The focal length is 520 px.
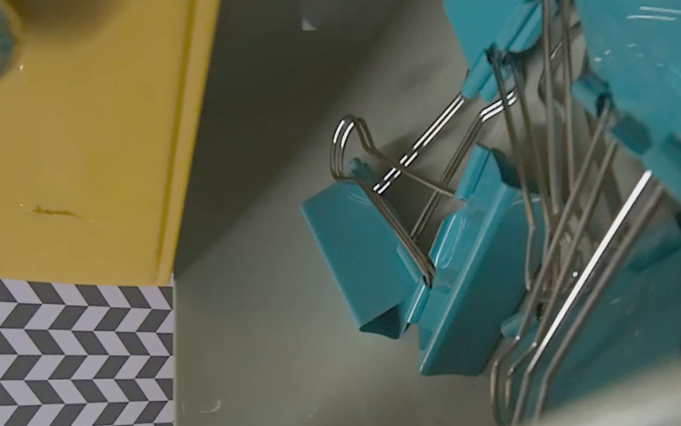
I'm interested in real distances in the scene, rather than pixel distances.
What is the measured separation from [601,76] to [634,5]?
0.039 ft

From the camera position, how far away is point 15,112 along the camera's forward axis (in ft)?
0.360

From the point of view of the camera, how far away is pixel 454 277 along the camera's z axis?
113 millimetres

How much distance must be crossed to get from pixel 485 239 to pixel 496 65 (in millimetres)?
37

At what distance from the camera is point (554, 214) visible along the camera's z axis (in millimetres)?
96

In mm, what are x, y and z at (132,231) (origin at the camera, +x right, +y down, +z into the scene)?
(-55, 6, 148)

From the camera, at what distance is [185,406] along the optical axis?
158mm

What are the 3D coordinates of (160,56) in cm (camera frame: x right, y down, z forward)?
(-3.0, -2.4, 10.1)

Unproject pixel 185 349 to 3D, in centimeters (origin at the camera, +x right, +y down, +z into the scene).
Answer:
(-4.9, 4.1, 16.7)

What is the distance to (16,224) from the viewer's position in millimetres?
144

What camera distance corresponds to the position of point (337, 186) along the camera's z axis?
152 mm

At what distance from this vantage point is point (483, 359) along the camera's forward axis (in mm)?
117

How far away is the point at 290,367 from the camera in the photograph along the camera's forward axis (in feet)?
0.512

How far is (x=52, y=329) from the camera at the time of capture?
56.6cm

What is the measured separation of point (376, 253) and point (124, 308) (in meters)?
0.523

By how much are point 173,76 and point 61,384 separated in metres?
0.569

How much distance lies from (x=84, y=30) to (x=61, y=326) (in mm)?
555

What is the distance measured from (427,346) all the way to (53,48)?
8.8cm
